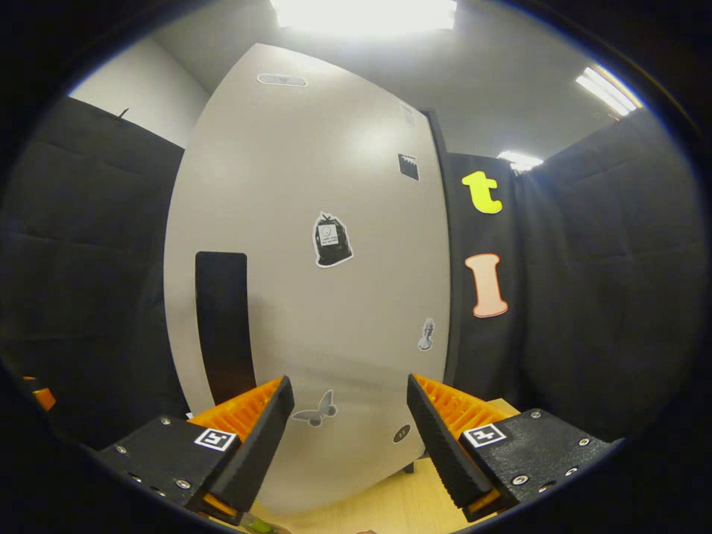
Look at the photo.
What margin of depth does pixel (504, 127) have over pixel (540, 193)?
Around 54.4 cm.
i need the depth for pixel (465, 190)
Around 104.8 cm.
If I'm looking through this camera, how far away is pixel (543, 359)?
Around 69.7 cm.
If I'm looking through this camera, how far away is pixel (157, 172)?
Around 90.0 cm.
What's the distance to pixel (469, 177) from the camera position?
Around 106.8 cm.
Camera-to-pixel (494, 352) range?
Around 84.0 cm.
